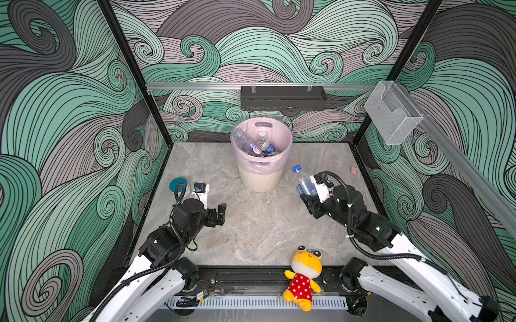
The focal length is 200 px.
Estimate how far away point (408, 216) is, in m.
0.860
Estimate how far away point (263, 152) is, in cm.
95.2
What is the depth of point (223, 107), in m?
1.088
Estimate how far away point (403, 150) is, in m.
0.886
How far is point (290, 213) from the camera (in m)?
0.937
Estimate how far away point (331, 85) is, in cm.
97.1
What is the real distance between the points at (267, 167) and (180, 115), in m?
0.649
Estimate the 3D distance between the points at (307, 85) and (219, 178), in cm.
65.6
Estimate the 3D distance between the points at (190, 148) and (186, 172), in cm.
18.4
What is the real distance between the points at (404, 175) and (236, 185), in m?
0.795
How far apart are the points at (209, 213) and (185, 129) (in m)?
0.733
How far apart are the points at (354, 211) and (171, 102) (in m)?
1.000
